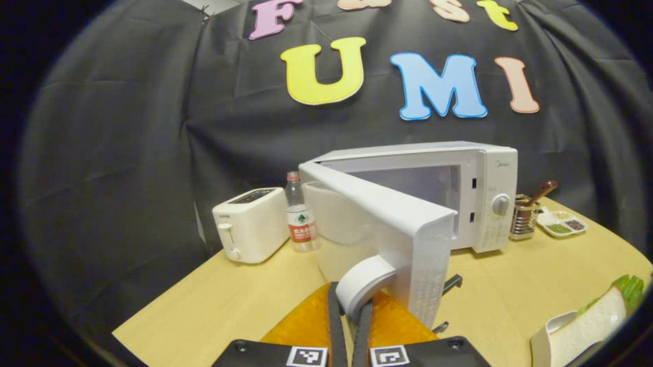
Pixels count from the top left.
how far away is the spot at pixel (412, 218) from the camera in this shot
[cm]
10.7 cm
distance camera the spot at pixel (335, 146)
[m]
0.786 m
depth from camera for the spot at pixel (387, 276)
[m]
0.115 m
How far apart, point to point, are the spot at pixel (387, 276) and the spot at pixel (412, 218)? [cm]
4.2 cm
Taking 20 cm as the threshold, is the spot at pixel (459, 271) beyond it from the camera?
yes
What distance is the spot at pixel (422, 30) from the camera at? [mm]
645 mm
